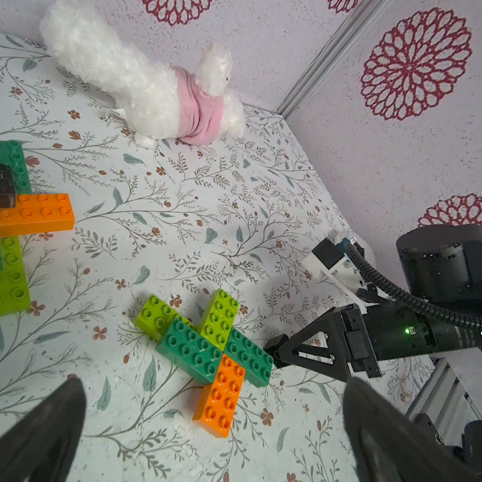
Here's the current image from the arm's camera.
Operator: fingertips to the lime green brick located at (219,317), forward component along the gripper's pointing direction only? Answer in centimeters. Digits only.
Robot: 17.6
Operator: What lateral correction lines the TCP up with the lime green brick located at (219,317)? Answer in centimeters. Digits only. Positive means right.
Robot: +0.1
